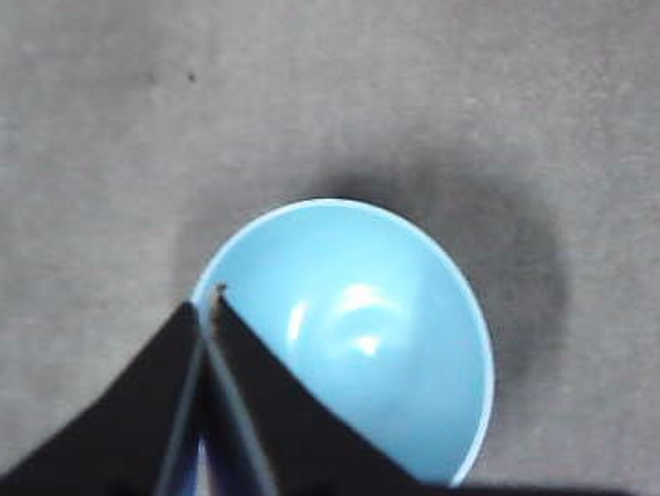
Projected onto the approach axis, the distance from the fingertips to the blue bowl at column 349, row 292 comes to 19 centimeters.
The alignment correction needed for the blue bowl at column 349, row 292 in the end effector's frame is 6 centimeters to the right and 11 centimeters down.
